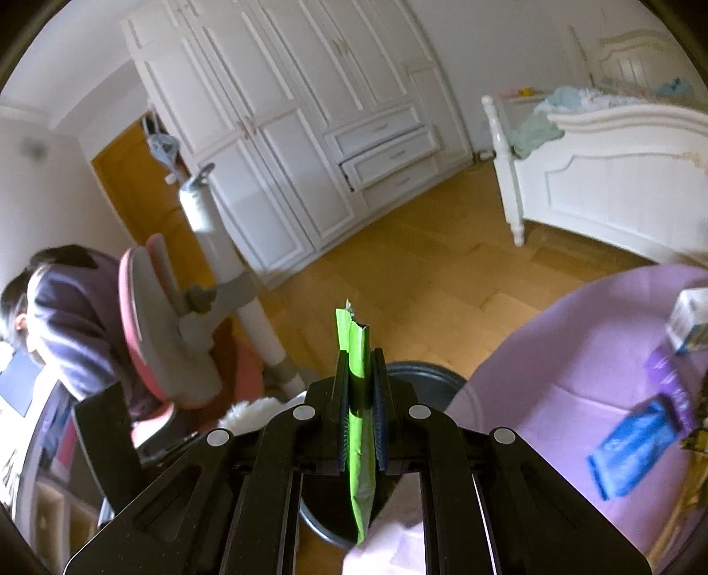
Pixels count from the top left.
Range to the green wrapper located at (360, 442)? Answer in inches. 4.3 inches
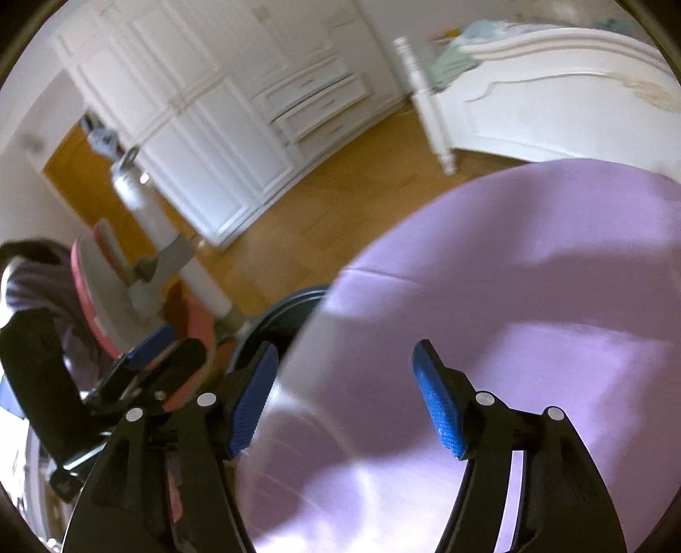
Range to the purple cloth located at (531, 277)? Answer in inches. 6.2 inches
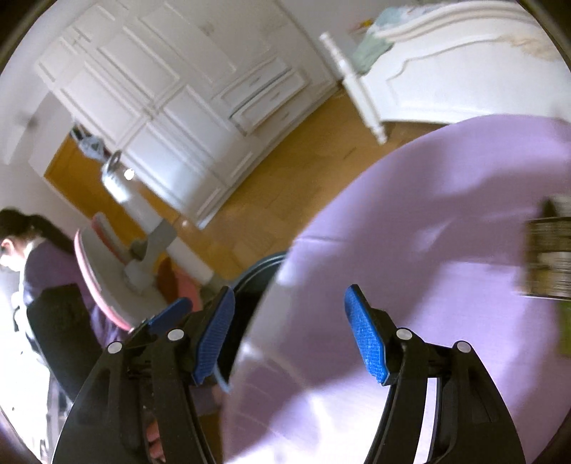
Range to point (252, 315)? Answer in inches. 17.6 inches
